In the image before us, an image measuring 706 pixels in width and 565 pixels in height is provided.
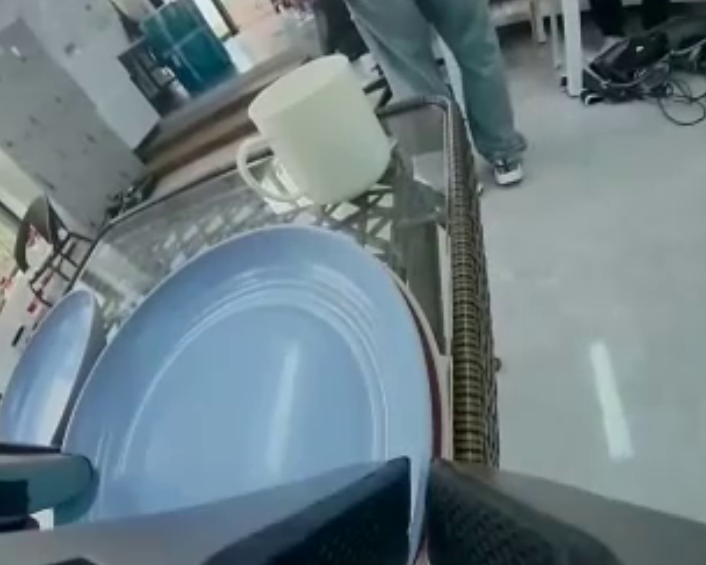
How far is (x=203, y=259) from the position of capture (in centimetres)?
17.9

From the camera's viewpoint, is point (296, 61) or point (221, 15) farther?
point (221, 15)

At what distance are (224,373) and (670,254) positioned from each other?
1.091m

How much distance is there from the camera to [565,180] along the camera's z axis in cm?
101.6

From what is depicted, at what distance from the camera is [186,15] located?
2.965 meters

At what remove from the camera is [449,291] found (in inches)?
7.59

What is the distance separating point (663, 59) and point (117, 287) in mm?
1839

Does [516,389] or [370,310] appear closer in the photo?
[370,310]

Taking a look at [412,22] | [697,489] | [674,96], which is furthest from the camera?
[674,96]

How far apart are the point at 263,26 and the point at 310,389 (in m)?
5.720

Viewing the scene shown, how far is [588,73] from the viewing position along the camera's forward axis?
1.114 meters

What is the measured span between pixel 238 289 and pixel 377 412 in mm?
95

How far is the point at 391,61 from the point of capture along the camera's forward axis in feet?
2.911

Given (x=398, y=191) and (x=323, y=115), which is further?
(x=398, y=191)

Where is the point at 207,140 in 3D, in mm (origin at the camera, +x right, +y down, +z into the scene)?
(-1136, -1075, 2595)

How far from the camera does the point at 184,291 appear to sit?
183 mm

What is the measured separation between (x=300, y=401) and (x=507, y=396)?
0.769 m

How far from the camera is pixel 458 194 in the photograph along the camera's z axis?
0.759ft

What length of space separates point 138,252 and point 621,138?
144.4cm

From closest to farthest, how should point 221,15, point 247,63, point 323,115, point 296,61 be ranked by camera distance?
point 323,115
point 296,61
point 247,63
point 221,15

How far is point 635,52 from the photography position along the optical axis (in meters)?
0.994

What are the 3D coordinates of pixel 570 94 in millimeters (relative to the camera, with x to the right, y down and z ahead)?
(889, -823, 1210)

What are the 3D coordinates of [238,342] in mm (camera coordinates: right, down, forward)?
(-57, 29, 171)
